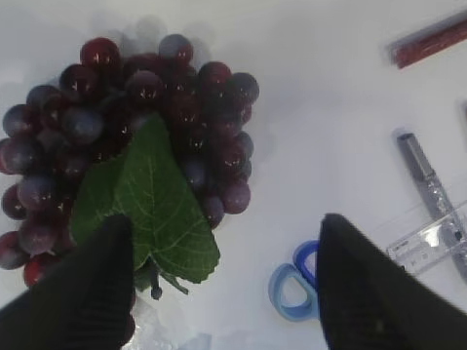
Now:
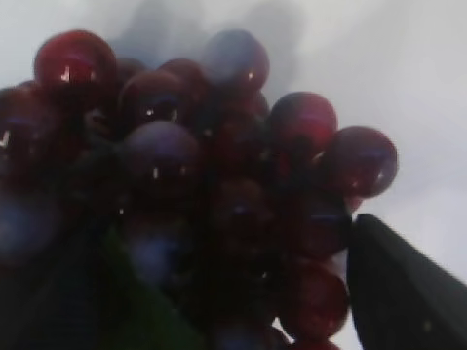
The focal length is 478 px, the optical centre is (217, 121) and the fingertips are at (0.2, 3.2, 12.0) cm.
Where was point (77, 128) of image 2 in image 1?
[103, 84]
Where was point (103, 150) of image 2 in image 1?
[115, 95]
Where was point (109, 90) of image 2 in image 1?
[116, 66]
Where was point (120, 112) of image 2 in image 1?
[121, 76]
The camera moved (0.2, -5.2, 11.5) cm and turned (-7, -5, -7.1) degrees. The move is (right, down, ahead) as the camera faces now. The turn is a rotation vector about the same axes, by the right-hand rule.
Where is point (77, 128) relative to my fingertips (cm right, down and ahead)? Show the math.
Same point in image 1: (103, 84)
Lens distortion: small
Without the rotation = (103, 84) rotated by (7, 5, 7.1) degrees = (154, 14)
Disparity in y = 14 - 128 = -114 px
Pixels from centre = 14 - 121 = -107 px
Depth = (focal length × move down - pixels from centre × move ahead) / disparity = (478 × (-5.2) - (-107) × 11.5) / (-114) = (-2485.6 - (-1230.5)) / (-114) = -1255.1 / (-114) = 11.0 cm
Right of the camera = (x - centre x) × depth / focal length = (77 - 217) × 11.0 / 478 = -3.2 cm
Down from the camera = (y - centre y) × depth / focal length = (128 - 121) × 11.0 / 478 = 0.2 cm
Offset = (right, down, depth) - fingertips = (-3.2, 0.2, 11.0) - (0.2, 3.2, 12.0) = (-3.4, -3.0, -1.0) cm
Between the fingers? no
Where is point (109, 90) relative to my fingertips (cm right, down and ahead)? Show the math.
Same point in image 1: (116, 66)
Lens distortion: small
Without the rotation = (116, 66) rotated by (7, 5, 7.1) degrees = (168, -3)
Disparity in y = -3 - 90 = -93 px
Pixels from centre = -3 - 121 = -124 px
Depth = (focal length × move down - pixels from centre × move ahead) / disparity = (478 × (-5.2) - (-124) × 11.5) / (-93) = (-2485.6 - (-1426)) / (-93) = -1059.6 / (-93) = 11.4 cm
Right of the camera = (x - centre x) × depth / focal length = (109 - 217) × 11.4 / 478 = -2.6 cm
Down from the camera = (y - centre y) × depth / focal length = (90 - 121) × 11.4 / 478 = -0.7 cm
Offset = (right, down, depth) - fingertips = (-2.6, -0.7, 11.4) - (0.2, 3.2, 12.0) = (-2.8, -3.9, -0.6) cm
Between the fingers? no
